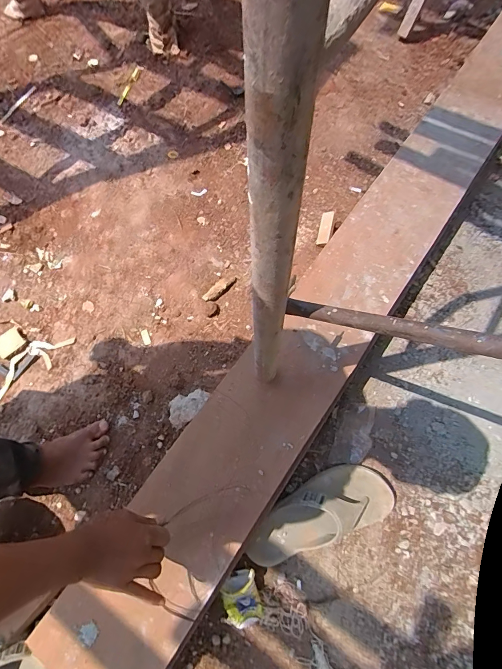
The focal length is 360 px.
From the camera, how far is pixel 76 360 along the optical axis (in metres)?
0.857

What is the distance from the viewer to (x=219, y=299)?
0.908m

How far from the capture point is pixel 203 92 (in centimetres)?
120.5

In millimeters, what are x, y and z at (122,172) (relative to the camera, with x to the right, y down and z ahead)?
(-387, -483, 1056)

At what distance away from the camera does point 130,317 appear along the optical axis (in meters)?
0.895

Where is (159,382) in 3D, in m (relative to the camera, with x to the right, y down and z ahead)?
(-0.217, 0.115, 0.823)

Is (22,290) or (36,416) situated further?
(22,290)

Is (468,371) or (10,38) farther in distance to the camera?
(10,38)

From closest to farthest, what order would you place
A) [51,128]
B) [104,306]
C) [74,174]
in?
[104,306] → [74,174] → [51,128]

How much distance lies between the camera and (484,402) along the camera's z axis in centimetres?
81.0

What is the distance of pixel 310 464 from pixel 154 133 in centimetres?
108.0

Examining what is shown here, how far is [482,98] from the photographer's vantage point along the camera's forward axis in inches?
40.34

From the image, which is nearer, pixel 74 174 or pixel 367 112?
pixel 74 174

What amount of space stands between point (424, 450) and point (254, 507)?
0.404 metres

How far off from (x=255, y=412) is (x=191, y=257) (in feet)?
1.592

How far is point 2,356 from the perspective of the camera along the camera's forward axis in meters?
0.858

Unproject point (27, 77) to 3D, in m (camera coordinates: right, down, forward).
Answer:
(-0.802, -0.916, 1.253)

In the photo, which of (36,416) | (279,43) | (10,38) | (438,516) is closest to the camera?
(279,43)

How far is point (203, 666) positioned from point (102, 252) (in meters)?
0.942

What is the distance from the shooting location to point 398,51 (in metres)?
1.304

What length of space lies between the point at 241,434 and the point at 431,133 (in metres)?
0.921

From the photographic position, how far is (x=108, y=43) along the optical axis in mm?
1340

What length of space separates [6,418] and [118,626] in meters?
0.525
